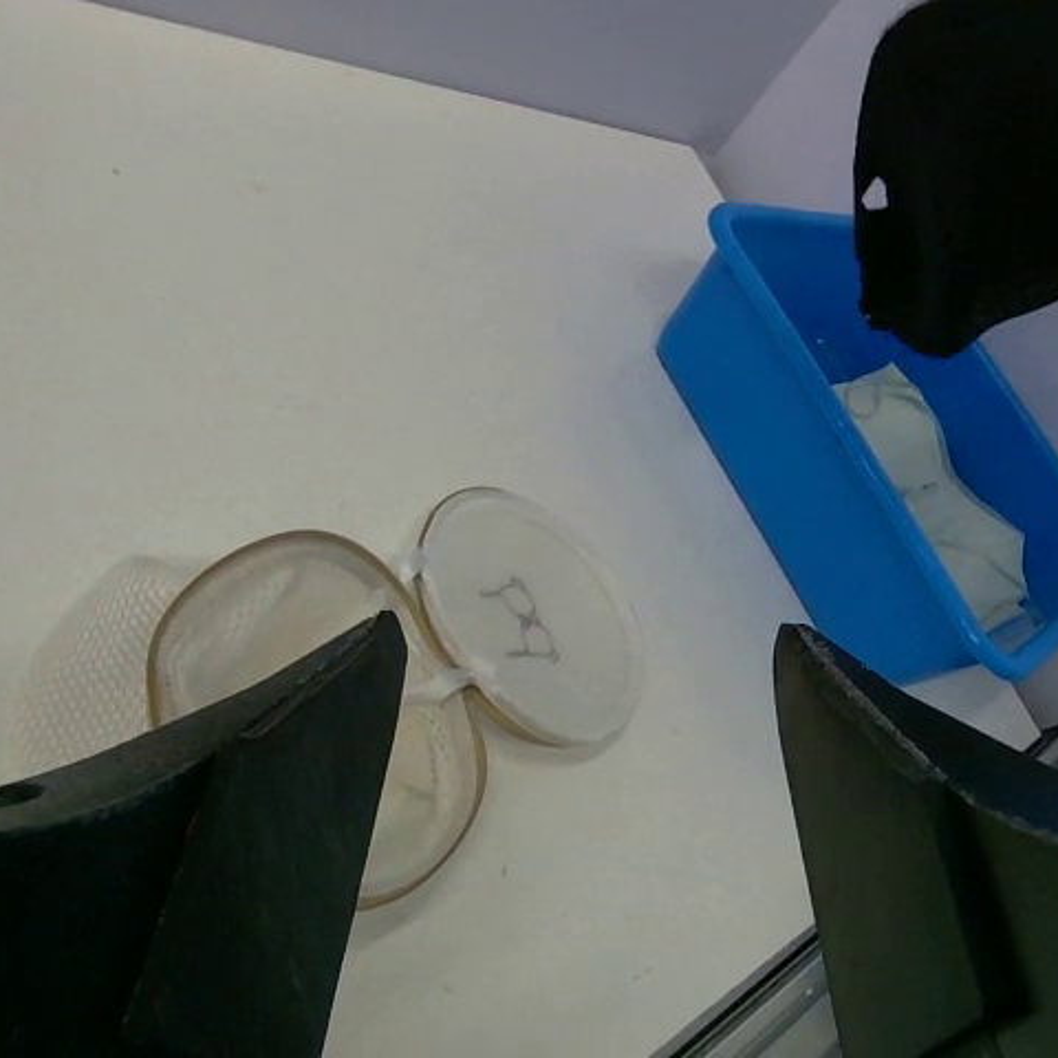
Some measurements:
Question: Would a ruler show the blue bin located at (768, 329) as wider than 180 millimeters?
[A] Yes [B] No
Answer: A

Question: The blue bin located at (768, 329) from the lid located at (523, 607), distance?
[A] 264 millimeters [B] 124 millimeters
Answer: A

